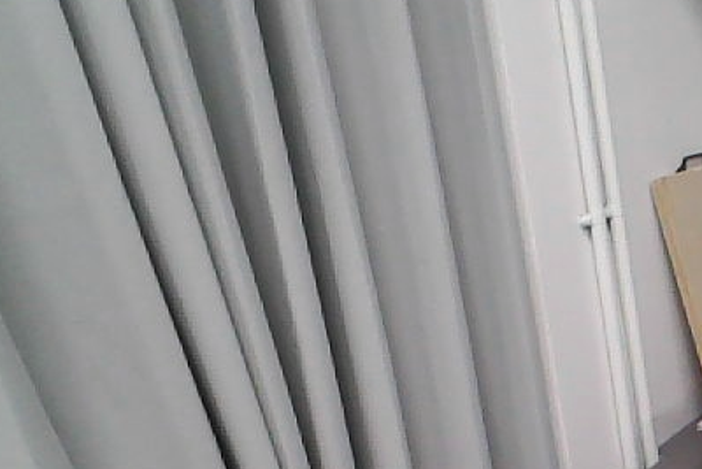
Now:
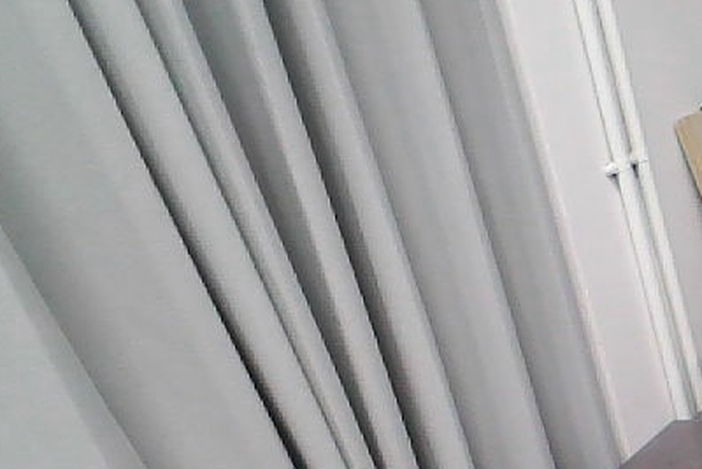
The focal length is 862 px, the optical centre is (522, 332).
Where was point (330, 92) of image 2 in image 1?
[315, 114]
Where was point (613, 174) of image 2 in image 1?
[587, 226]
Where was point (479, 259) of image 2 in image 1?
[447, 296]
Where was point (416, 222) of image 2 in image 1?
[387, 253]
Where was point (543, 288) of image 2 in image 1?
[507, 332]
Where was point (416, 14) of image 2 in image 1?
[409, 48]
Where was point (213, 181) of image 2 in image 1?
[185, 191]
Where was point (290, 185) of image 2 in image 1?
[264, 203]
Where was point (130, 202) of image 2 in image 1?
[96, 203]
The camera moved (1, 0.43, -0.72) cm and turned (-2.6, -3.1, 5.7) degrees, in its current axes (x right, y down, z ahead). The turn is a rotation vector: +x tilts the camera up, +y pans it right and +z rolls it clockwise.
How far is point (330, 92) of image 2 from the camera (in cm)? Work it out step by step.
In image 1: (315, 114)
Lens distortion: small
With the camera's turn undone = (315, 114) rotated by (2.6, 3.1, -5.7) degrees = (339, 94)
Shift in x = 339 - 330 = 9 px, too small to triangulate
Depth by eye ≈ 77.0 cm
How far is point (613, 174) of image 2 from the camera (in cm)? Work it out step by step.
In image 1: (587, 226)
Lens distortion: small
With the camera's turn undone = (587, 226) rotated by (2.6, 3.1, -5.7) degrees = (622, 177)
Shift in x = 622 - 613 = 9 px, too small to triangulate
Depth by eye ≈ 108.6 cm
